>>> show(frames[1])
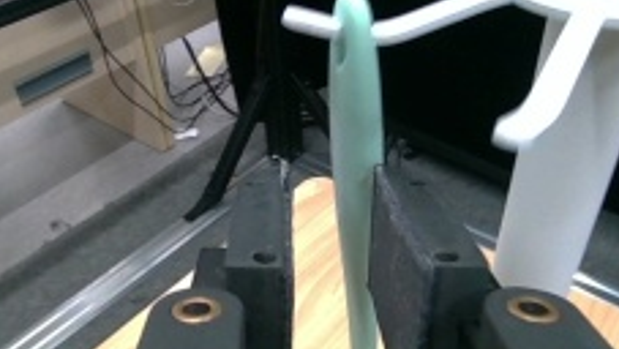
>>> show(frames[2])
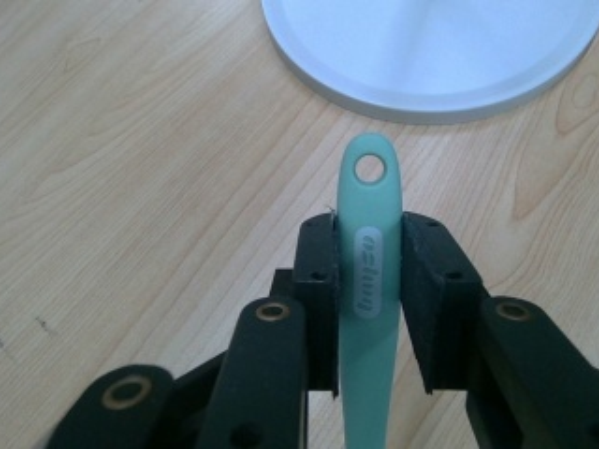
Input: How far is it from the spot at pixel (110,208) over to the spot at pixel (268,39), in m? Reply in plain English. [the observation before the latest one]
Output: Somewhere around 0.6 metres.
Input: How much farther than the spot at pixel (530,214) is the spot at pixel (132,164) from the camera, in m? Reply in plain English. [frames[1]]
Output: That's about 1.6 metres.
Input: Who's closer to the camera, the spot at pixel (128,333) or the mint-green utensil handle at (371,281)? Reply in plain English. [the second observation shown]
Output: That's the mint-green utensil handle at (371,281).
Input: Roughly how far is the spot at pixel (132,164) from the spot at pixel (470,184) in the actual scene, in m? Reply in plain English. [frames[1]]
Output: approx 1.0 metres
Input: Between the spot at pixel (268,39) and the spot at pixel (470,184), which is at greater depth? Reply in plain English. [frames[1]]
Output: Probably the spot at pixel (470,184).
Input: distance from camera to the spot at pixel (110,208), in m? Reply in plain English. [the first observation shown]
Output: Around 1.6 metres.
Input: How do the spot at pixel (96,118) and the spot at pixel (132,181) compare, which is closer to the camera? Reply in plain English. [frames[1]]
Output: That's the spot at pixel (132,181).
